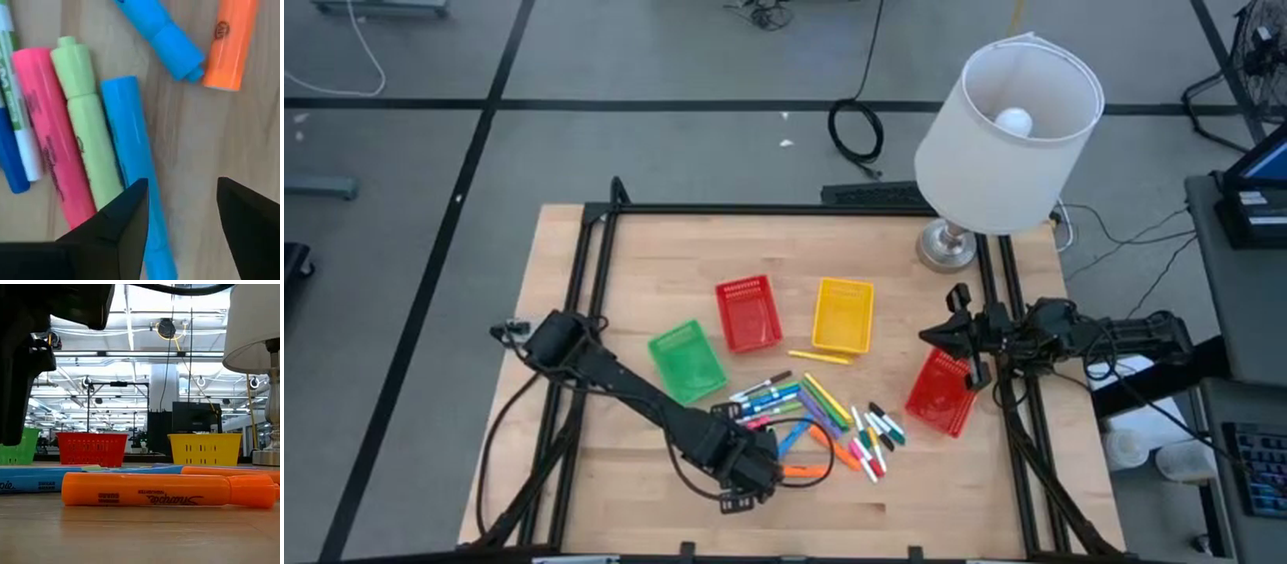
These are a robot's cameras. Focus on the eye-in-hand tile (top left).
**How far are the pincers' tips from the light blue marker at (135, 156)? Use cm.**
approx. 3.1 centimetres

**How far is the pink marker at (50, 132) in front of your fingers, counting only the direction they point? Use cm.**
approx. 2.5 centimetres

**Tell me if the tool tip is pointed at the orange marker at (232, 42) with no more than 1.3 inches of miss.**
no

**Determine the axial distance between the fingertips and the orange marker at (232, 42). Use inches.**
approx. 1.2 inches

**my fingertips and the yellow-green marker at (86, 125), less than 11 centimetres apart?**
yes

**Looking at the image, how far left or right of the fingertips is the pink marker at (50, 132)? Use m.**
left by 0.064 metres

